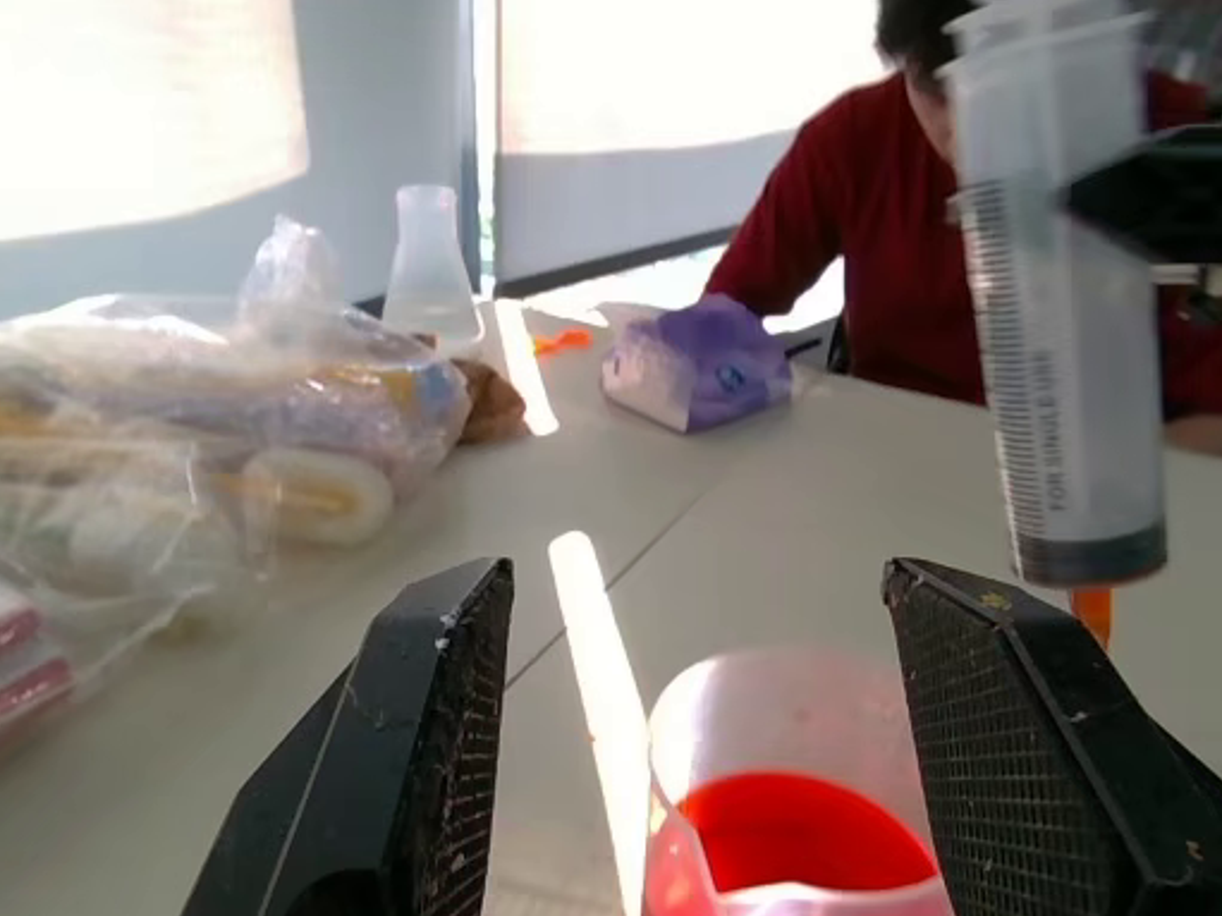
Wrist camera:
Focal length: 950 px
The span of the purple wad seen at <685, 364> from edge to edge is 9.1 centimeters.
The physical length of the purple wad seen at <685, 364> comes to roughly 14.3 centimeters.
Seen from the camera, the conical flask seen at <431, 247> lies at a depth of 77.5 centimeters.
